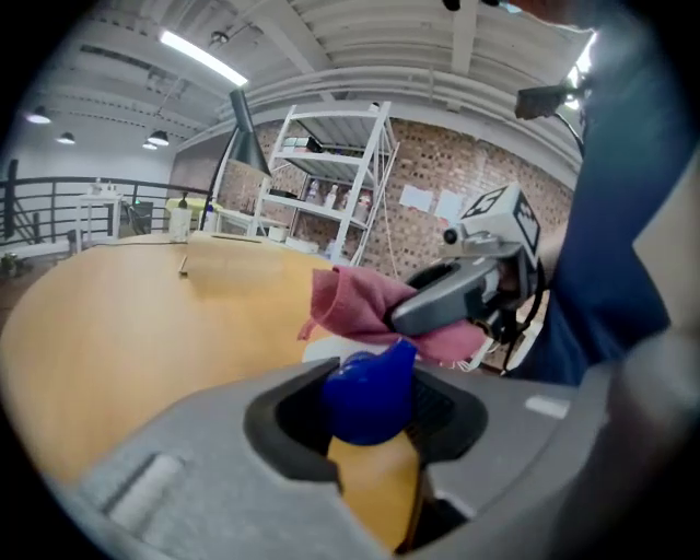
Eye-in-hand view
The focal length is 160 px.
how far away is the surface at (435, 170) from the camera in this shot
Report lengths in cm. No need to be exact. About 132cm.
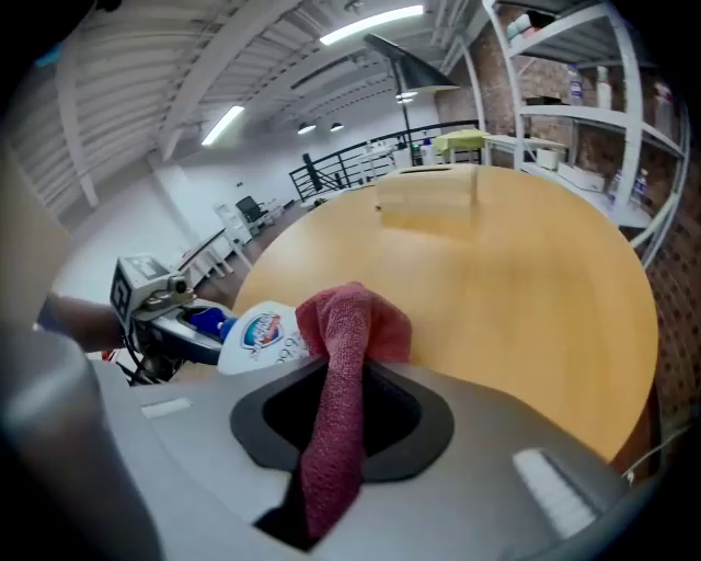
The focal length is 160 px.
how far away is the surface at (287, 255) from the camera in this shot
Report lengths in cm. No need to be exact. About 42cm.
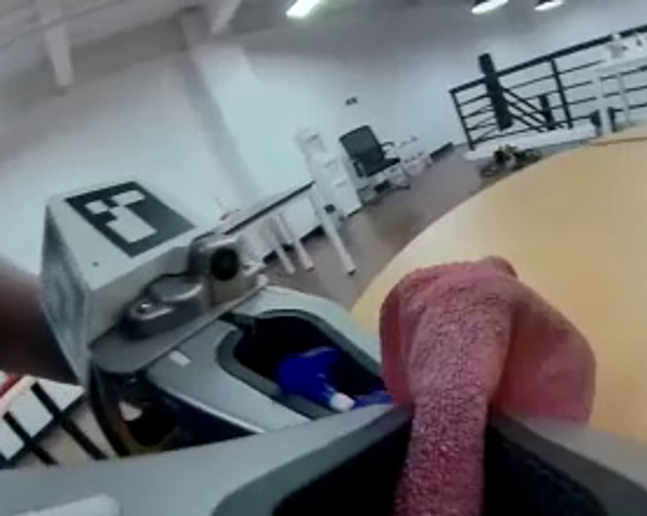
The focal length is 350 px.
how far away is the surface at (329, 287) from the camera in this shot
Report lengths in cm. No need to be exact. About 260cm.
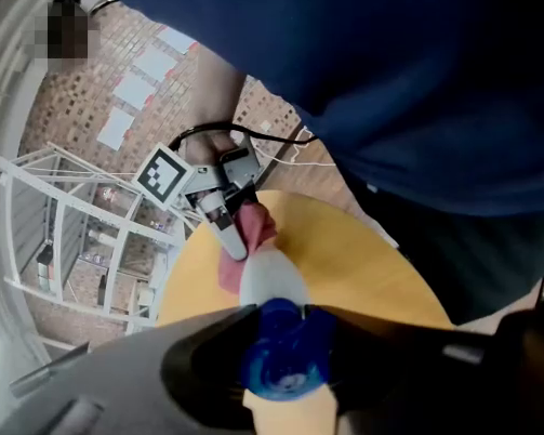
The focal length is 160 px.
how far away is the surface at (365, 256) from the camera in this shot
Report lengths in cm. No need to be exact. About 19cm.
